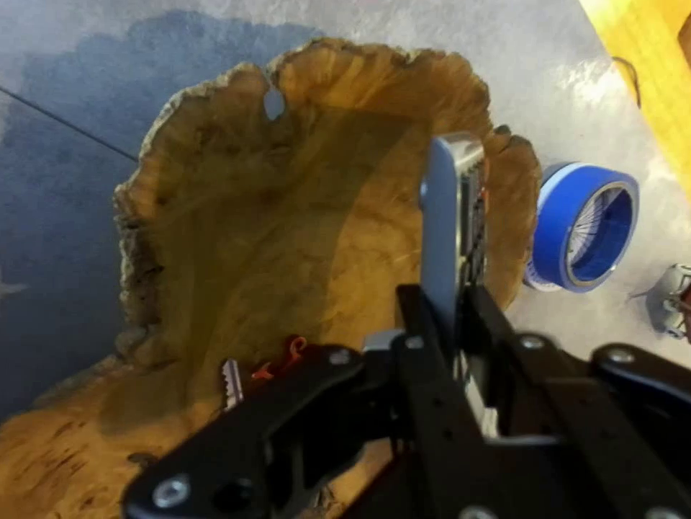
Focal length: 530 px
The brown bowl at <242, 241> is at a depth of 23.8 centimetres.
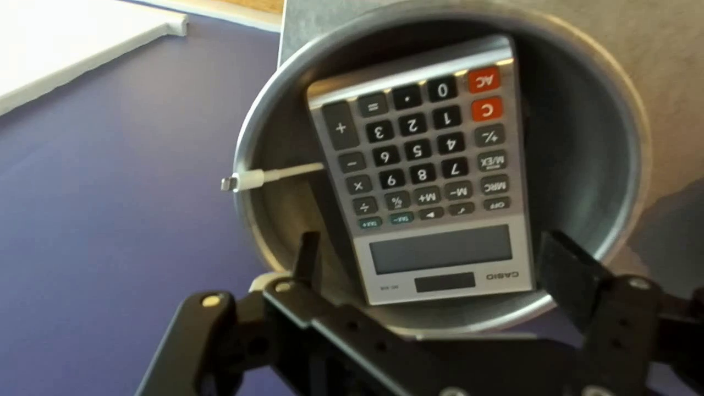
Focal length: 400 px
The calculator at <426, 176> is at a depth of 21.9 centimetres.
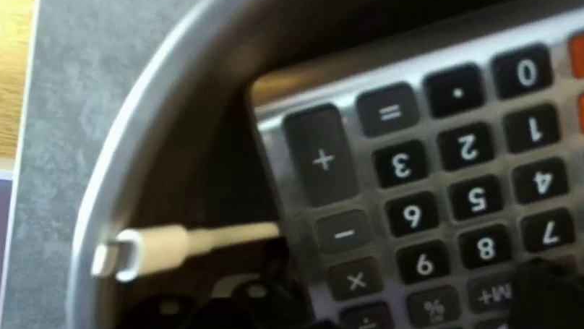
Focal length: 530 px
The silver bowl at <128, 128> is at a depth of 10.3 centimetres.
